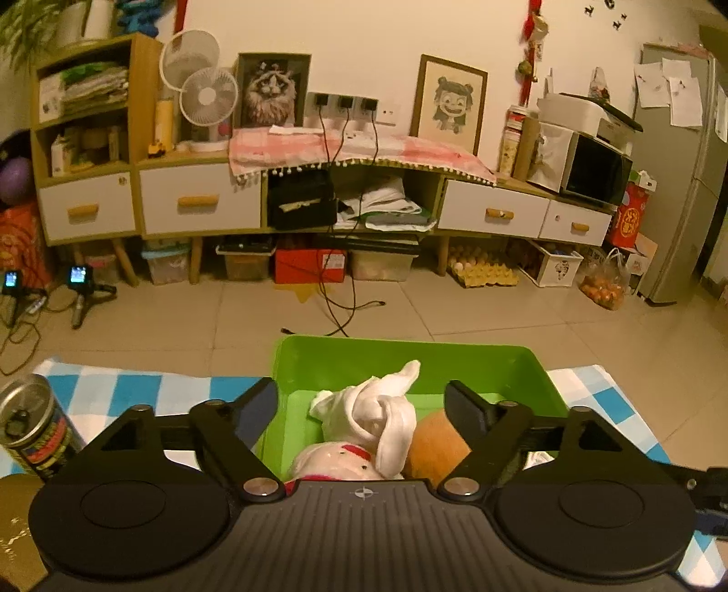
* **depth of the spot at pixel 206,265:** 1055 millimeters.
* **front-most of the spot at pixel 108,295, the spot at pixel 415,443:** The spot at pixel 415,443.
* **range to the spot at pixel 449,329:** 987 millimeters.
* **the spot at pixel 615,282 to the spot at pixel 295,203 dist:** 1389 millimeters.
* **3D distance between the spot at pixel 449,329 and the spot at pixel 415,443:** 803 millimeters.
* **depth to the spot at pixel 295,203:** 883 millimeters.
* **distance camera to the spot at pixel 615,282:** 1234 millimeters.
* **the spot at pixel 357,478 distance from viewpoint:** 161 millimeters.
